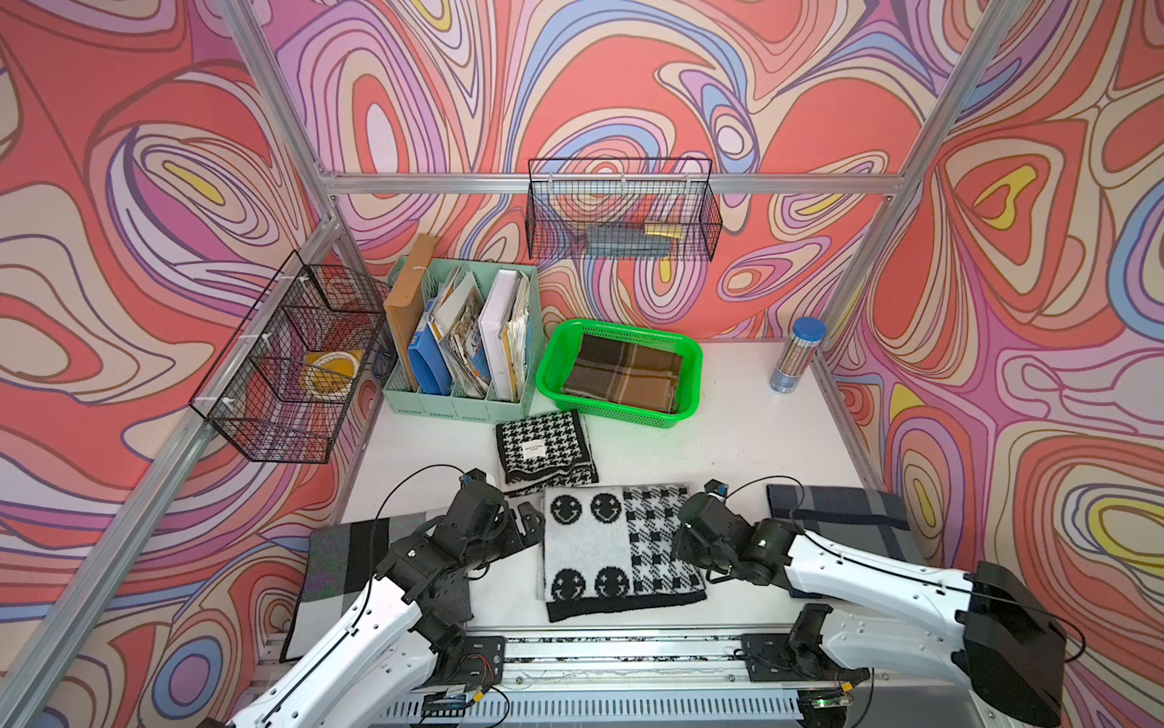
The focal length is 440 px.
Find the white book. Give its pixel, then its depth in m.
(504, 316), 0.906 m
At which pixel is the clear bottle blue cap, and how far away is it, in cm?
(809, 332), 98.1 cm
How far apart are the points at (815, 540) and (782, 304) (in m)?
0.78
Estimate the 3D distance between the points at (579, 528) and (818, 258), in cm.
84.7
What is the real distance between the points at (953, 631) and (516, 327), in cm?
77.4
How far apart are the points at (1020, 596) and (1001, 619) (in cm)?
5.1
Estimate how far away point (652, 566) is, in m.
0.81
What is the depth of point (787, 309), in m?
1.20
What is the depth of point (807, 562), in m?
0.55
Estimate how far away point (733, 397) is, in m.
1.11
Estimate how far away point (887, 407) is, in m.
0.99
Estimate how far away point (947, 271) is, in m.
0.82
